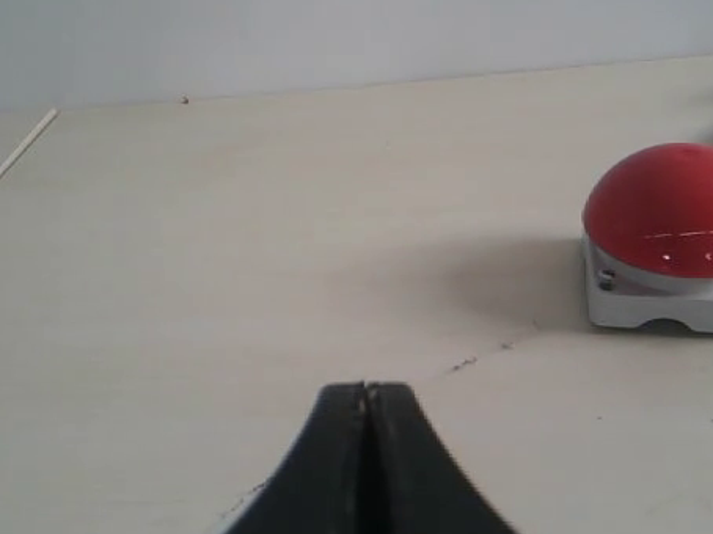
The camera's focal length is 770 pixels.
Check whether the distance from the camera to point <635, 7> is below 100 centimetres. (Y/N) Y
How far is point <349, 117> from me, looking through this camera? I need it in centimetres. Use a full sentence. Point <349, 117> is at a depth of 63.4 centimetres.
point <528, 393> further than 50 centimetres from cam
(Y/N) N
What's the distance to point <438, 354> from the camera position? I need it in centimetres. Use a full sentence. The distance from the camera to point <438, 354> is 39.3 centimetres.
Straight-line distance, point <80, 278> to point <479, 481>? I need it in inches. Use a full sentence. Point <479, 481> lies at a distance from point <80, 278> of about 11.4 inches.
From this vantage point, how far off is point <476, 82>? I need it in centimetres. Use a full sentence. From where the picture was taken, point <476, 82> is about 65.7 centimetres away.
